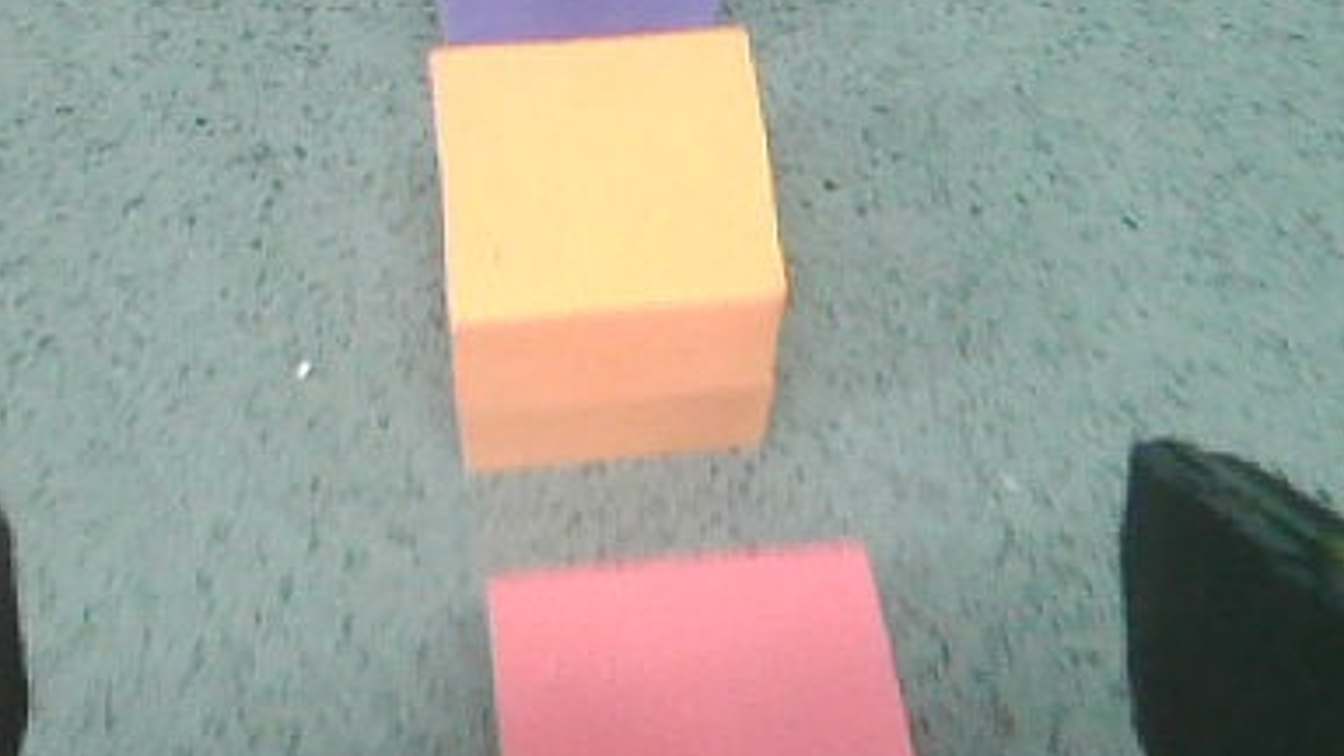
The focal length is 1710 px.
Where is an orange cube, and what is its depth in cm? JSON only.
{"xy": [610, 208], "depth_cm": 29.6}
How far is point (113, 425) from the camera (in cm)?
34.0
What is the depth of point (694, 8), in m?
0.372
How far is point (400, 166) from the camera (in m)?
0.375
